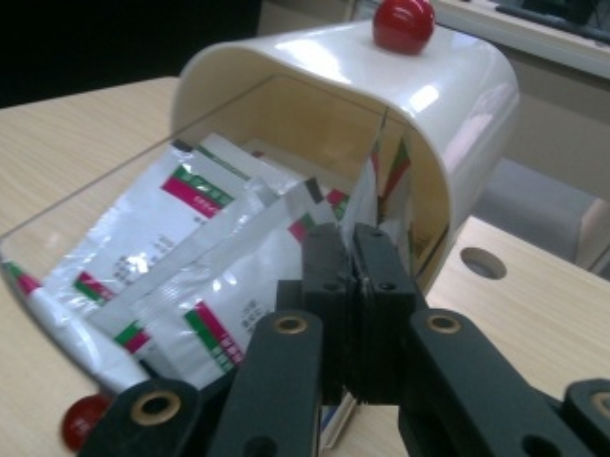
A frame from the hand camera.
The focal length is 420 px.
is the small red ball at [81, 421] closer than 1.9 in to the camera Nope.
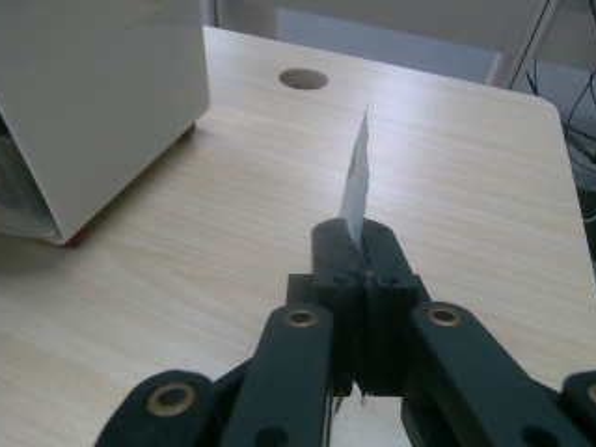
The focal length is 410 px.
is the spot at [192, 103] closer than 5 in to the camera Nope.
